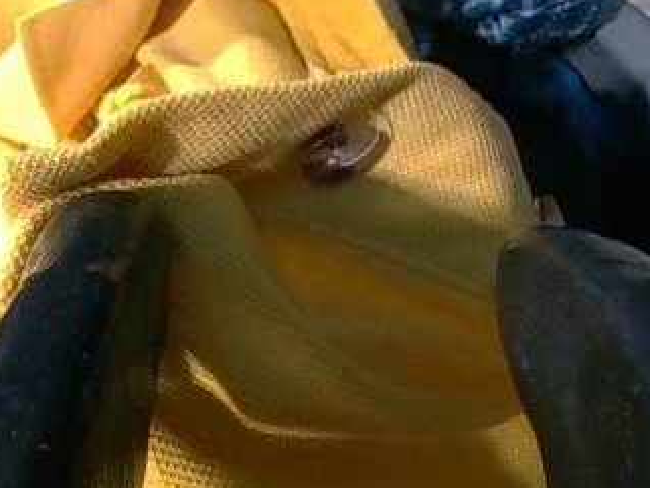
- Does the spot at pixel (616,33) or the small button located at (341,148) sit farther from the camera? Format: JSON
- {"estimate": "spot at pixel (616,33)"}
- camera distance: the spot at pixel (294,84) less than the spot at pixel (98,345)? Format: JSON
- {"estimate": false}
- What's nearer the camera in this picture, the spot at pixel (167,432) or the spot at pixel (517,98)? Format: JSON
- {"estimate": "spot at pixel (167,432)"}
- what depth is the spot at pixel (391,416) at
Measure in centimeters. No need to be exact. Format: JSON
- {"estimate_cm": 11}
- Tell me the distance from the viewpoint to the spot at pixel (373,331). Measure in centimeters. No need to be exact. Format: JSON
- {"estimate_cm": 12}
